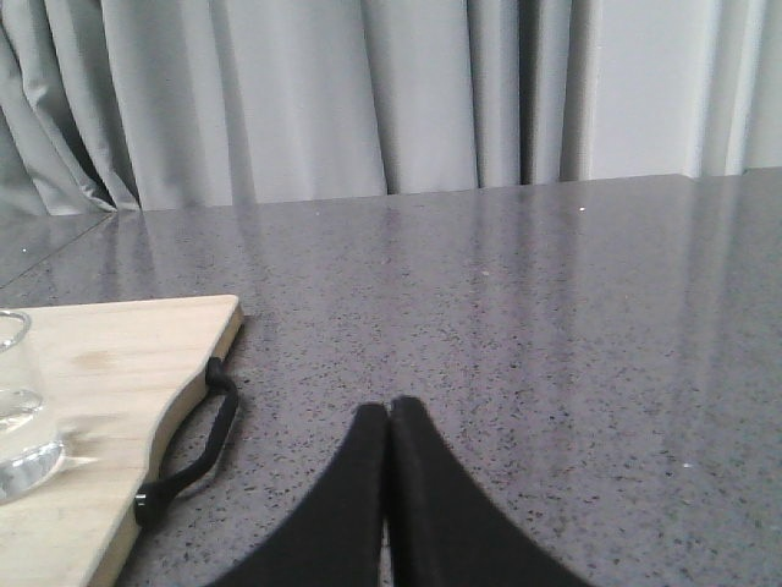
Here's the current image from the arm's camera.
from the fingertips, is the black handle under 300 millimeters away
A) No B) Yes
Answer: B
